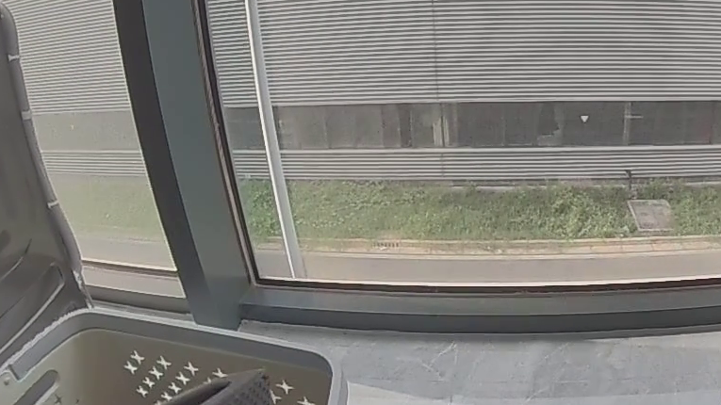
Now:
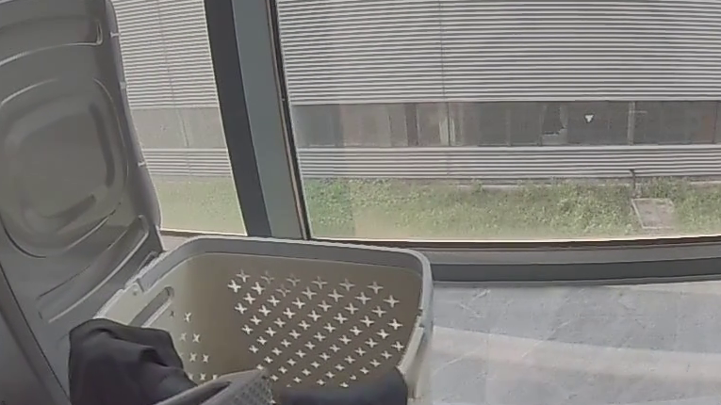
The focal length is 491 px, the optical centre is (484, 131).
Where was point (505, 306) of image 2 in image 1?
[475, 366]
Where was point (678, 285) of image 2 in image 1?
[676, 339]
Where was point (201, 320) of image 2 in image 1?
out of view
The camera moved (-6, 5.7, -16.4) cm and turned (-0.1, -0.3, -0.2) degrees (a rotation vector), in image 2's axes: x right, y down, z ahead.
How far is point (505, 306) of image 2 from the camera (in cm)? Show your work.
Same point in image 1: (475, 366)
Lens distortion: too large to triangulate
Depth by eye ≈ 102.1 cm
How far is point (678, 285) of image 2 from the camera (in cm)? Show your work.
Same point in image 1: (676, 339)
Lens distortion: too large to triangulate
Depth by eye ≈ 104.8 cm
